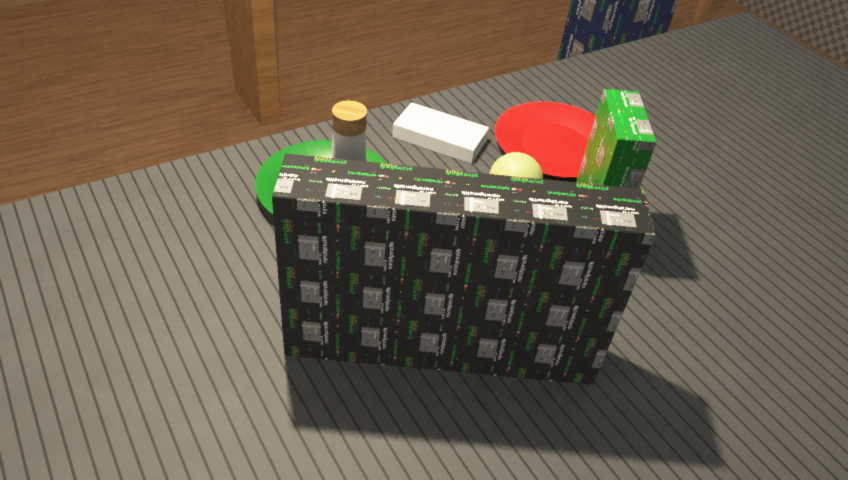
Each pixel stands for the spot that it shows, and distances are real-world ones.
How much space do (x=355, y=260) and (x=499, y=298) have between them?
5.20 inches

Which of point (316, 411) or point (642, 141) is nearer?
point (316, 411)

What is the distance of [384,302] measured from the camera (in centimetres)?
66.3

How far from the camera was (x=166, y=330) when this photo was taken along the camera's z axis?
0.737 m

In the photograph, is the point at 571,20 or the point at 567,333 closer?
the point at 567,333

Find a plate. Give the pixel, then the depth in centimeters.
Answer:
[547,135], 102.9 centimeters

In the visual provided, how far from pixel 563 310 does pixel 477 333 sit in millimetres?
84

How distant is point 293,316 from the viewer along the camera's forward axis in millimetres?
683

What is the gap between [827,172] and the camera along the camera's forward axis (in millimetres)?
1028

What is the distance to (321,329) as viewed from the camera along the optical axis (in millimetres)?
695

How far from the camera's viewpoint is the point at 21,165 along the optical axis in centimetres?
228.4

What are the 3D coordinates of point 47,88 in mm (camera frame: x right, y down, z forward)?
(-1326, -534, 2588)

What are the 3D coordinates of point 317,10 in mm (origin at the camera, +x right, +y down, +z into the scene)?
(-459, -989, 3164)

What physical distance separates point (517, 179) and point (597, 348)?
0.188 m

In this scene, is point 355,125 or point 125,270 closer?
point 355,125

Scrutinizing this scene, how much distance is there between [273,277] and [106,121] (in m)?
1.960

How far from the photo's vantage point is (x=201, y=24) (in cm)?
299.6

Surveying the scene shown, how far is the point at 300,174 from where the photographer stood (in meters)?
0.605
